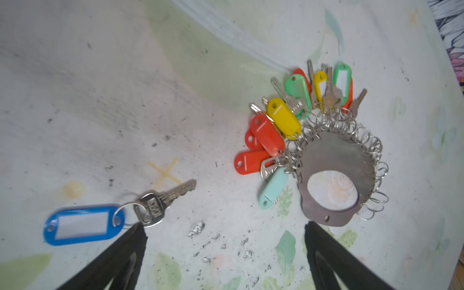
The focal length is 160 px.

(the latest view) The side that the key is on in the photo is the right.
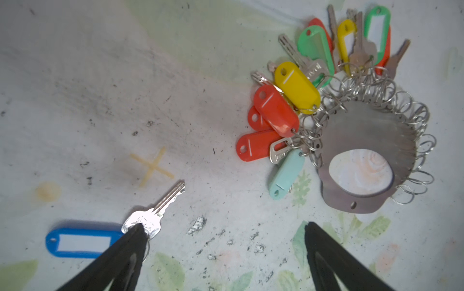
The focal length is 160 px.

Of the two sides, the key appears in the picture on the left.
